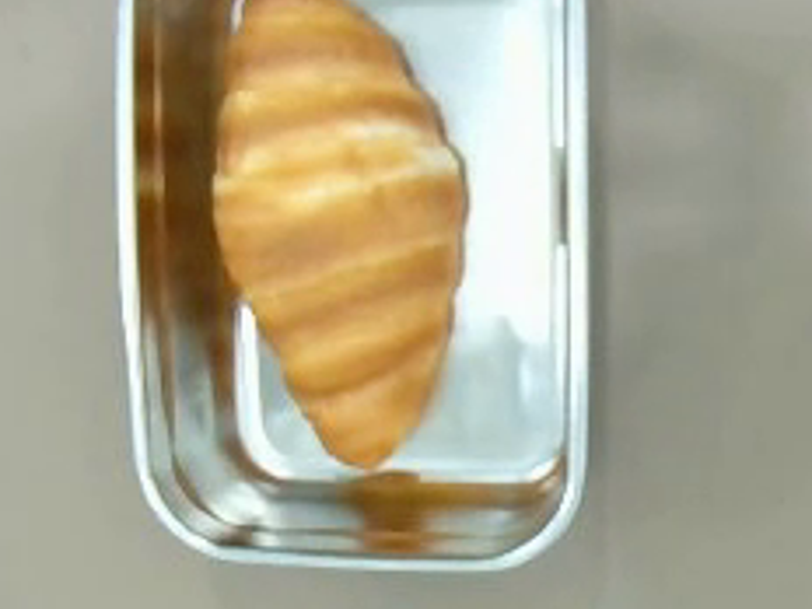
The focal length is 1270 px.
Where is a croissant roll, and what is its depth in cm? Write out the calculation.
Location: (334, 162)
Edge pixels: (215, 218), (463, 218)
Apparent size = 463 - 215 = 248 px
Physical size ≈ 7.0 cm
Distance = focal length × physical size / apparent size = 1270 × 7.0 / 248 = 35.8 cm
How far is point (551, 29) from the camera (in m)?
0.367
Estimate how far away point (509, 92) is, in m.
0.371
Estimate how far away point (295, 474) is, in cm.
39.6
